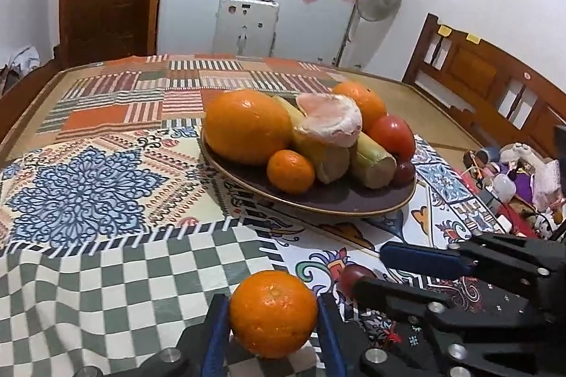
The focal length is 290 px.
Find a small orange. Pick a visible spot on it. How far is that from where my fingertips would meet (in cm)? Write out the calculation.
Where the fingertips would meet: pixel (274, 303), depth: about 13.1 cm
Small orange: pixel (273, 313), depth: about 10.3 cm
Ahead = object depth - fingertip depth = 10.3 - 13.1 = -2.8 cm
Right of the fingertips: about 0.0 cm
Down from the fingertips: about -0.3 cm
Total distance = sqrt(ahead^2 + right^2 + down^2) = sqrt((-2.8)^2 + 0.0^2 + (-0.3)^2) = 2.8 cm
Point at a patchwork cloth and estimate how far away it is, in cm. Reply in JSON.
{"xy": [79, 195], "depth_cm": 18.7}
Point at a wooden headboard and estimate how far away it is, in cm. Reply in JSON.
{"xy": [483, 79], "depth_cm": 99.4}
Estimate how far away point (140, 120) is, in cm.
61.3
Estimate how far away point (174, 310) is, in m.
0.14
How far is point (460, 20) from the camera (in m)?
1.00
